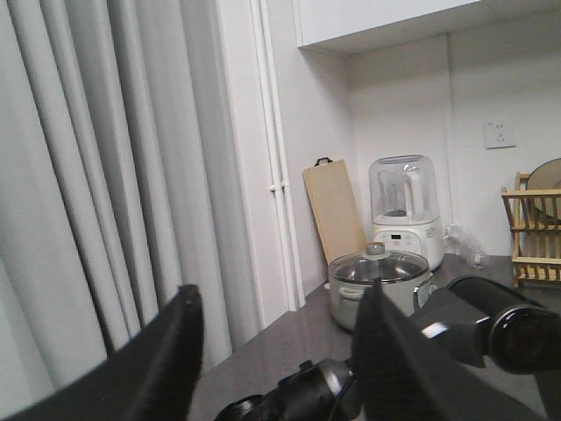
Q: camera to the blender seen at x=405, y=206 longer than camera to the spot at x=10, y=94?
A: Yes
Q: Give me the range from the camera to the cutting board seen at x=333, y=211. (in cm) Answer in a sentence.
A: The distance between the lens and the cutting board seen at x=333, y=211 is 134.7 centimeters.
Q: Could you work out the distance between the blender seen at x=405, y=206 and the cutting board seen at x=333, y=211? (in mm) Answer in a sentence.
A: distance from the blender seen at x=405, y=206 to the cutting board seen at x=333, y=211 is roughly 223 millimeters
